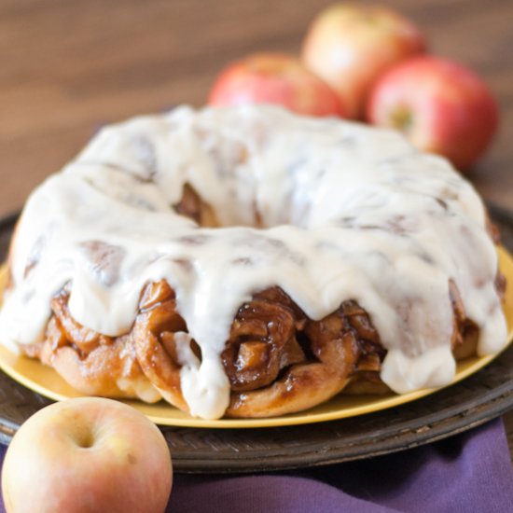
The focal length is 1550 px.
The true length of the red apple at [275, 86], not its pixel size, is 3 inches.
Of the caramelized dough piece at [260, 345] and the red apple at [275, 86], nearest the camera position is the caramelized dough piece.
